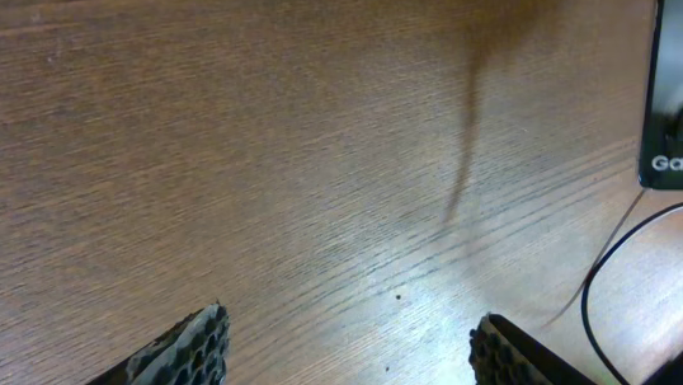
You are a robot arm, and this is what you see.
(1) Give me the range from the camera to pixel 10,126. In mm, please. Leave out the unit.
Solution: 134
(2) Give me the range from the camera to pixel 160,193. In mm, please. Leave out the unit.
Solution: 161
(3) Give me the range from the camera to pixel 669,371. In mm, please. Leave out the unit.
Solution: 489
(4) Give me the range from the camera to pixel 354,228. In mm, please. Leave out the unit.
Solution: 208
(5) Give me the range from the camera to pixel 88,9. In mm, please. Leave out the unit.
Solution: 134
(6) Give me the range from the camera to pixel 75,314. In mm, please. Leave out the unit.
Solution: 159
